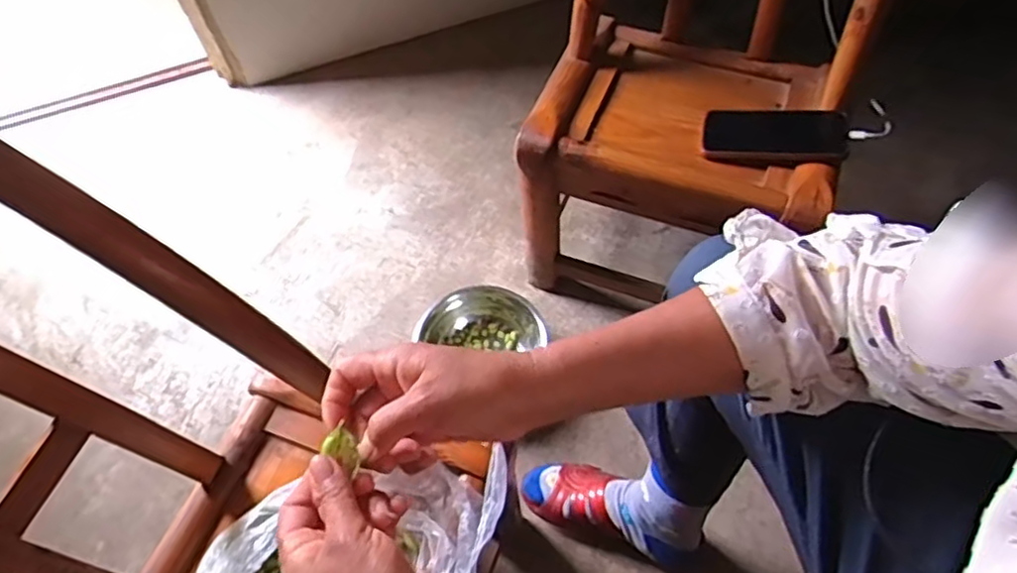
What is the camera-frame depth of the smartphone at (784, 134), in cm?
80.7
